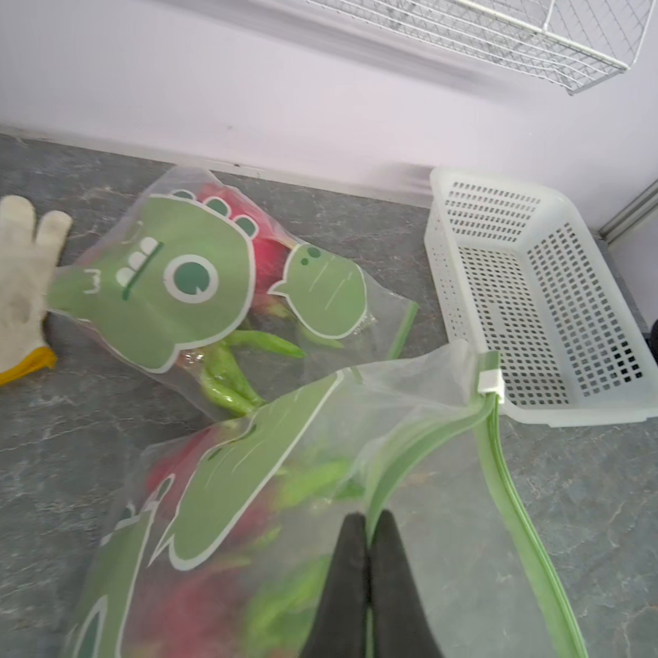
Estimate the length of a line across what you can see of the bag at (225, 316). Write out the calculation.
Physical size ≈ 18.2 cm
Edge pixels: (178, 390), (282, 228)
Size in pixels = √((282 − 178)² + (390 − 228)²) = 193 px
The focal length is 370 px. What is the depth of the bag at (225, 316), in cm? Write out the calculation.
Depth = focal length × physical size / size in pixels = 370 × 18.2 / 193 = 34.9 cm
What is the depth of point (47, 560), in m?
0.29
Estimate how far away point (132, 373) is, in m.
0.37
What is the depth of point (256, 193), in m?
0.54
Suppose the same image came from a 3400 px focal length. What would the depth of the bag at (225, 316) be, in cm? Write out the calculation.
Depth = focal length × physical size / size in pixels = 3400 × 18.2 / 193 = 320.6 cm
